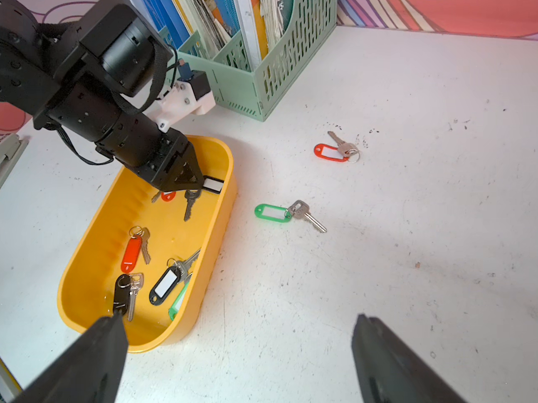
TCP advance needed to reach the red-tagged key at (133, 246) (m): 0.24
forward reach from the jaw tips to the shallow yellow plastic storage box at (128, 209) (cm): 28
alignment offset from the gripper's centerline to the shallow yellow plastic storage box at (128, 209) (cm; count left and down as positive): 17, 14
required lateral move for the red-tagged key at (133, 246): left
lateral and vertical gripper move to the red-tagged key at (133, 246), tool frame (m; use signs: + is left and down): 0.16, 0.17
